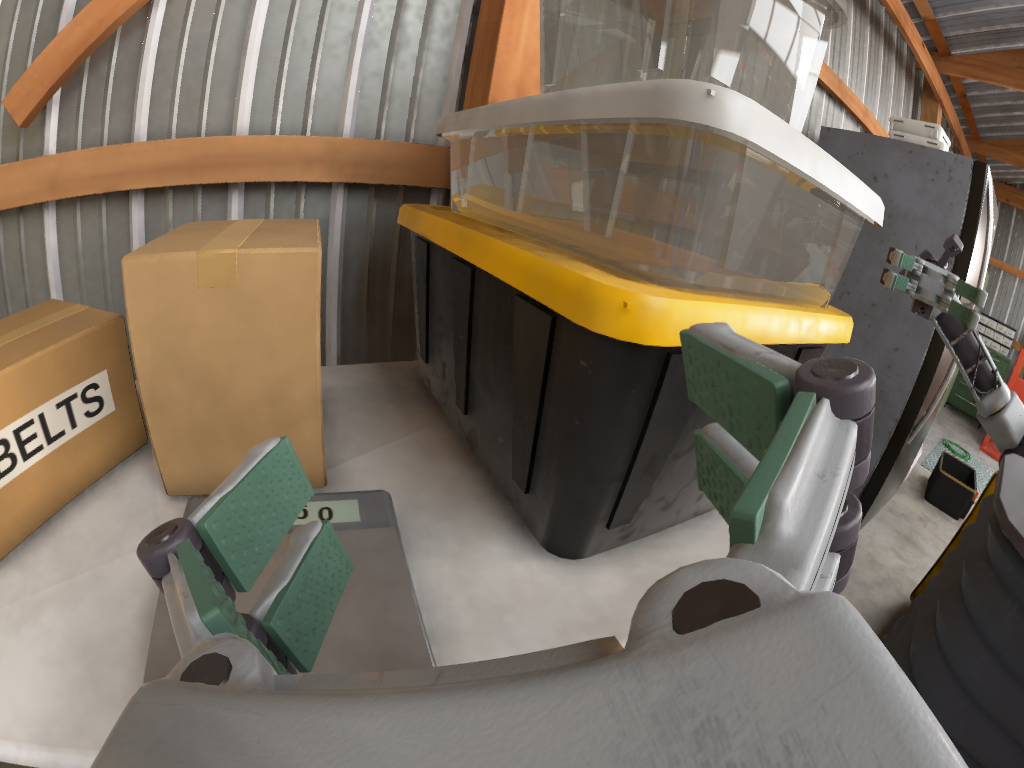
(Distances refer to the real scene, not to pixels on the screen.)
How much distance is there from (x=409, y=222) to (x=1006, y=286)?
265.51 inches

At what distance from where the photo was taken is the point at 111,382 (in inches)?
17.60

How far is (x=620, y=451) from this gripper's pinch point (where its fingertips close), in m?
0.305

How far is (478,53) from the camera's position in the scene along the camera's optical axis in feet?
2.703

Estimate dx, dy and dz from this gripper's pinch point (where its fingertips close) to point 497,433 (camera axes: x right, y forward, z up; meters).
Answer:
(-0.014, 0.447, -0.039)

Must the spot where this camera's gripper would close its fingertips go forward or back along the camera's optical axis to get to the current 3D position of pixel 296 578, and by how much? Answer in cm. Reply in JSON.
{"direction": "back", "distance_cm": 2.1}

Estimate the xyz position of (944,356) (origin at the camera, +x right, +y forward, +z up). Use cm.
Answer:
(164.5, 120.3, 10.5)

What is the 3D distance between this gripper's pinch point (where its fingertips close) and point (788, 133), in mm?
346

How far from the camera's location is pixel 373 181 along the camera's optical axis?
0.905 metres

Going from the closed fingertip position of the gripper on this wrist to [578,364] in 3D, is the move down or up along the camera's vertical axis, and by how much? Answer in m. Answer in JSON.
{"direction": "up", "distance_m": 0.040}

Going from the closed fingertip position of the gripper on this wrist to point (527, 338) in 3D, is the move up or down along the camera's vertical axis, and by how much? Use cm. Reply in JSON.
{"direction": "up", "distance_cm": 6.7}

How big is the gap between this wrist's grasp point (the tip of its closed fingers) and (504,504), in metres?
0.471

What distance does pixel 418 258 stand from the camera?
0.744 meters

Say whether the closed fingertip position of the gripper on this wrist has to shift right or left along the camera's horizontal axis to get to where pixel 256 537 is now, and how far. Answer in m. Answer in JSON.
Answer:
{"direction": "left", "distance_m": 0.058}

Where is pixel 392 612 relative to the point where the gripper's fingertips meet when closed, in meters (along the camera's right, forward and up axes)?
(-0.093, 0.206, -0.162)

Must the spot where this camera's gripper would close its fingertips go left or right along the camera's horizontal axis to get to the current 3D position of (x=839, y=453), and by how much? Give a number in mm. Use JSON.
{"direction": "right", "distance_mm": 52}

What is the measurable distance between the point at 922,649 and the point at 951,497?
9.329 feet

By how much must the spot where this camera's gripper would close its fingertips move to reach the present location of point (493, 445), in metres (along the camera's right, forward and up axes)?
(-0.020, 0.466, -0.057)

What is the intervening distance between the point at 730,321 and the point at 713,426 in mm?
270

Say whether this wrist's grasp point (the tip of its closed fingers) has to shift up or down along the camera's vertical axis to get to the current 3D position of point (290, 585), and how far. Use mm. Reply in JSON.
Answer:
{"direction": "down", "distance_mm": 29}
